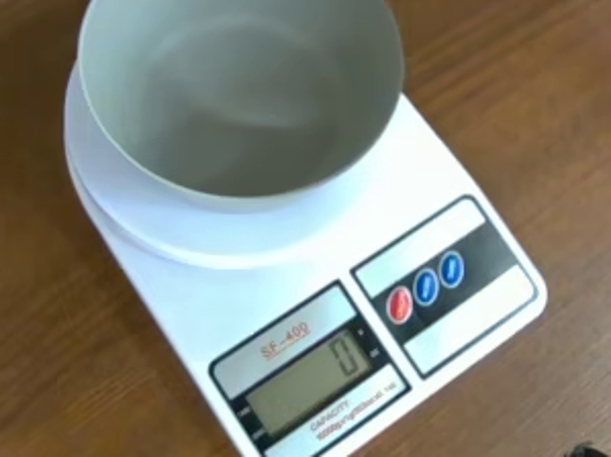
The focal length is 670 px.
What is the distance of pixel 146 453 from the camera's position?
27.4 centimetres

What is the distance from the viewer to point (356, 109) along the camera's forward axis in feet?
0.911

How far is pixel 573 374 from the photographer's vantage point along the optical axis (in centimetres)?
30.8

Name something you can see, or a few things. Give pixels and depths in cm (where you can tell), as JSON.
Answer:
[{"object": "scale", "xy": [193, 296], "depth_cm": 27.5}, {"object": "empty bowl", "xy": [213, 184]}]

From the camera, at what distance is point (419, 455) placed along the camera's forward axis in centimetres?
28.8

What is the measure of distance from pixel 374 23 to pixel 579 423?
7.68 inches

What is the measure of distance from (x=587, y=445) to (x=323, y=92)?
0.197 metres

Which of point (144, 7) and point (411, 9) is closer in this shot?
point (144, 7)

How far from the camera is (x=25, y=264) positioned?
0.967ft

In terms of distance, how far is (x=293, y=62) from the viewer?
0.967 feet

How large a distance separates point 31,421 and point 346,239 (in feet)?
0.512

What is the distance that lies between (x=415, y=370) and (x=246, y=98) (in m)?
0.137

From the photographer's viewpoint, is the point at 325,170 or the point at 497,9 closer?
the point at 325,170

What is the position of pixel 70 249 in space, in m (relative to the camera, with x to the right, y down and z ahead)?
(-0.109, 0.010, 0.299)

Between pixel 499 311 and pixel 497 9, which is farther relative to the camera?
pixel 497 9

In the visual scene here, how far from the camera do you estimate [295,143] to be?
0.927ft

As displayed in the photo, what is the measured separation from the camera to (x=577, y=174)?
13.48 inches

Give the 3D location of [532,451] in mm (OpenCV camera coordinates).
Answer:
(98, 98, 294)
